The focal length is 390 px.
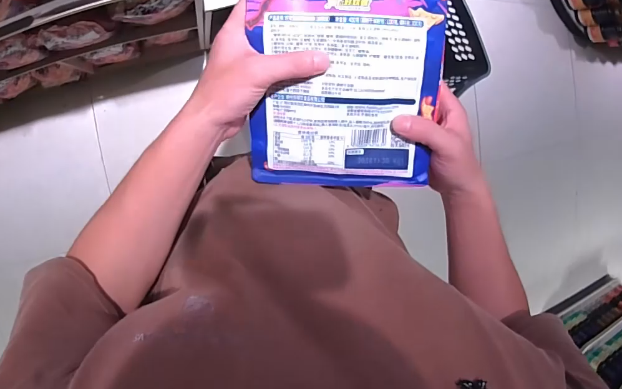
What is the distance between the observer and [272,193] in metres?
0.37

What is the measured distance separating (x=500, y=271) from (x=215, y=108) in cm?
34.3

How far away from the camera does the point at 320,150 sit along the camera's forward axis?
359 mm

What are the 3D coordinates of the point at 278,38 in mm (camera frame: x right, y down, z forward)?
(-27, -134, 311)

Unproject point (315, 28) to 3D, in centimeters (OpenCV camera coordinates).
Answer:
(0.3, -13.9, 30.1)

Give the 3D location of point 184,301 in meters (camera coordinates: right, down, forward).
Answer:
(-0.080, 0.068, 0.228)

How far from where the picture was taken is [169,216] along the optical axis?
33.8 cm

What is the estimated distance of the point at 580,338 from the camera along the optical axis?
7.064ft

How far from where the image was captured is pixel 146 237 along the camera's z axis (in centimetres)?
32.9

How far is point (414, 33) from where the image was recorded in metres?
0.30

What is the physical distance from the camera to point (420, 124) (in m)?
0.33

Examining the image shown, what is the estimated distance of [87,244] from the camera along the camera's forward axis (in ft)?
1.03

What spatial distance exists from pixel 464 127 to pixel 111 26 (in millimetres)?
735

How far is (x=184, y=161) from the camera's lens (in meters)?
0.32

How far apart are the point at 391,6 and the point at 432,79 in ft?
0.26
